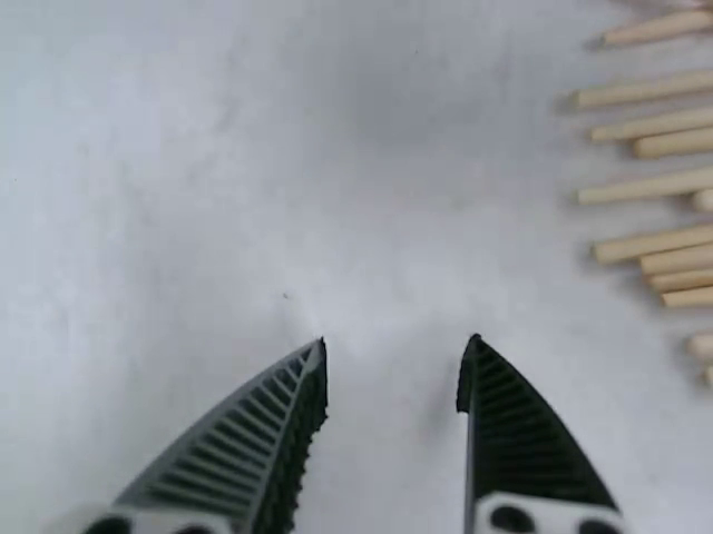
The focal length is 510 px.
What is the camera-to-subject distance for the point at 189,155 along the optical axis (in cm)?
15.6

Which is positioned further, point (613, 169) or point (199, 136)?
point (199, 136)

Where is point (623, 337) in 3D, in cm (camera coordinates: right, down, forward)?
(6.5, 1.8, 11.9)

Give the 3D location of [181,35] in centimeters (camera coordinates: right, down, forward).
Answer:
(-5.1, -7.1, 16.0)

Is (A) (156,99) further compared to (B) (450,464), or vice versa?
(A) (156,99)

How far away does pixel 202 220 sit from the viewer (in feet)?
0.502

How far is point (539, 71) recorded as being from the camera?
129 mm

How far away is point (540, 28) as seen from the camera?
12.9 centimetres

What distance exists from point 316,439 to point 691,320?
0.095m

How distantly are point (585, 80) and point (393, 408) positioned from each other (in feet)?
0.314

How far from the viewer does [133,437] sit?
0.154 metres

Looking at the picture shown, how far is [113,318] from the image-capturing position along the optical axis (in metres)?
0.159

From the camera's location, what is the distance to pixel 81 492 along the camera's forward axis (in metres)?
0.157

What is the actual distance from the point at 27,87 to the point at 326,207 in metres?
0.119

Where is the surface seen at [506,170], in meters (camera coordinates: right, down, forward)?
(0.041, -0.023, 0.129)

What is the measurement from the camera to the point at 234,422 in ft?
0.309

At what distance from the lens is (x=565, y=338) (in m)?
0.123

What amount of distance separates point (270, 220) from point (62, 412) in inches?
3.60

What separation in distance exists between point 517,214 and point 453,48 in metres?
0.048

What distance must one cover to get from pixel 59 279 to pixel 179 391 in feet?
0.186
